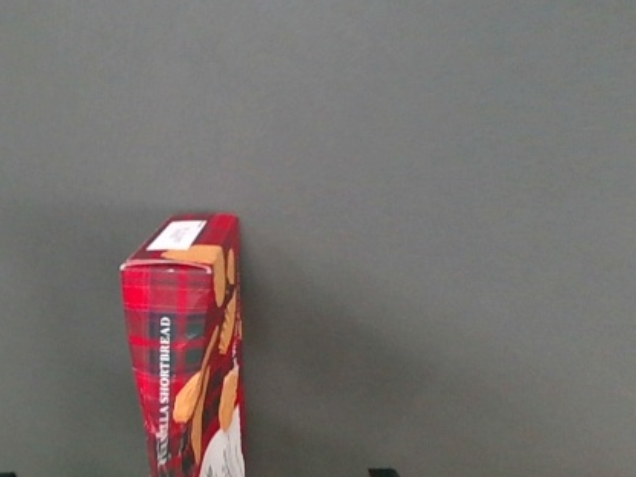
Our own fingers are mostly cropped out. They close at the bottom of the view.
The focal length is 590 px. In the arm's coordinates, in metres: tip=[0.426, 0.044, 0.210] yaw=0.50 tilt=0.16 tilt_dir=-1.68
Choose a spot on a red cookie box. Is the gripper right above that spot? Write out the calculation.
Red cookie box: pixel (190, 370)
Going straight down, the gripper lands at: (236, 288)
Error right in the image ≈ -0.017 m
Error up in the image ≈ -0.021 m
Image right, in the arm's axes = (cos(yaw), sin(yaw)) = (cos(0.50), sin(0.50)) = (0.878, 0.479)
Image up, in the arm's axes = (-sin(yaw), cos(yaw)) = (-0.479, 0.878)
Move = error right * image right + error up * image up = -0.017 * (0.878, 0.479) + (-0.021) * (-0.479, 0.878) = (-0.005, -0.027) m
Target = tip + move = (0.426, 0.044) + (-0.005, -0.027) = (0.421, 0.017) m
Length of the move = sqrt((-0.005)^2 + (-0.027)^2) = 0.027 m
Lined up (within 0.02 m)? 0.027 >= 0.02, so no
